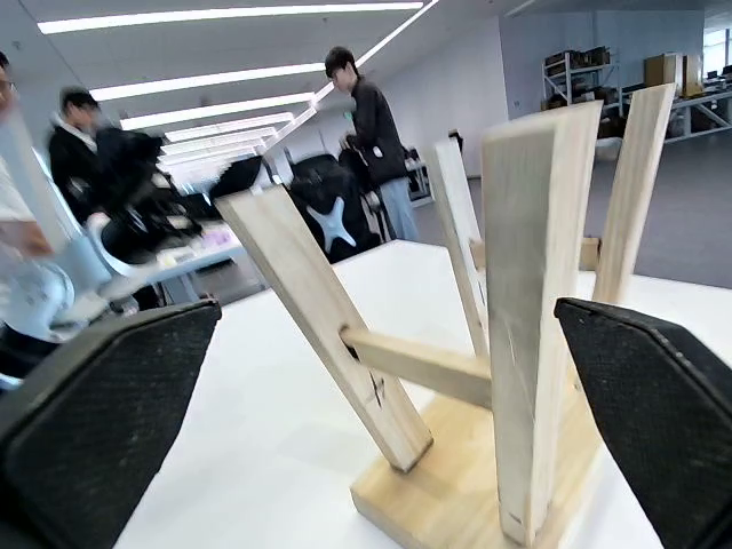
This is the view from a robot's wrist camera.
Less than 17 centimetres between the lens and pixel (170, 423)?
Yes.
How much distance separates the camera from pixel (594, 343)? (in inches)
3.3 inches.
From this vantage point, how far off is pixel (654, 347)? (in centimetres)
6.5 centimetres.
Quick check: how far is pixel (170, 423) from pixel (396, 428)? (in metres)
0.194 metres.
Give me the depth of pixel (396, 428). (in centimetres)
25.0 centimetres.
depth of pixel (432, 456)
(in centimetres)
26.5 centimetres.
